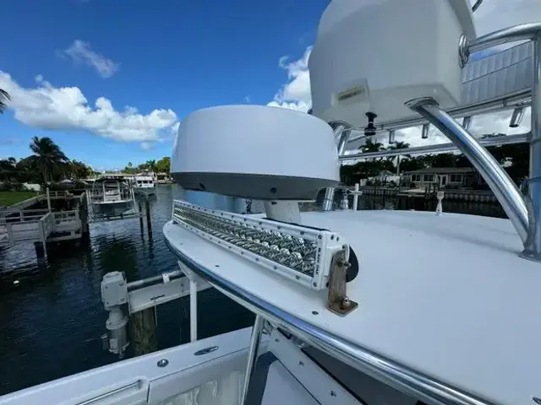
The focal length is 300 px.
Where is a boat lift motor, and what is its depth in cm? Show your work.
Position in the image: (115, 312)
Edges: (113, 272), (117, 353)
Size in pixels = √((117 − 113)² + (353 − 272)²) = 81 px
Actual size ≈ 64.2 cm
Depth = focal length × actual size / size in pixels = 300 × 64.2 / 81 = 237.8 cm
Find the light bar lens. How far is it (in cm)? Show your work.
Position in the image: (265, 242)
Edges: (172, 212), (330, 262)
Size in pixels = √((330 − 172)² + (262 − 212)²) = 166 px
Actual size ≈ 51.6 cm
Depth = focal length × actual size / size in pixels = 300 × 51.6 / 166 = 93.3 cm
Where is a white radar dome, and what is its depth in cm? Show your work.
Position in the image: (255, 153)
Edges: (174, 148), (336, 158)
Size in pixels = √((336 − 174)² + (158 − 148)²) = 162 px
Actual size ≈ 54.8 cm
Depth = focal length × actual size / size in pixels = 300 × 54.8 / 162 = 101.5 cm
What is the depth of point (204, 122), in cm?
102.5
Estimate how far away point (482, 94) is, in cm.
204.9
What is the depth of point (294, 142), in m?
0.998
